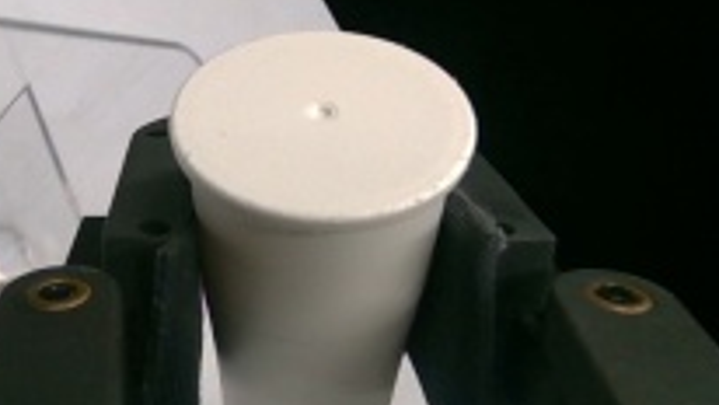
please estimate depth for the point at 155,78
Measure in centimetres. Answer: It's about 20.0 cm away.
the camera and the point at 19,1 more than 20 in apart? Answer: No.
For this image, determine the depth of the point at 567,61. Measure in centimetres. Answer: Somewhere near 91.7 cm.
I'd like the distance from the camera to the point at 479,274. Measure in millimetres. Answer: It's roughly 87 mm from the lens.
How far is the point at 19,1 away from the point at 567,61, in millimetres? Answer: ~723 mm
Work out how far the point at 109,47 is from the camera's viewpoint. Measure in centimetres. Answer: The point at 109,47 sits about 18.0 cm away.
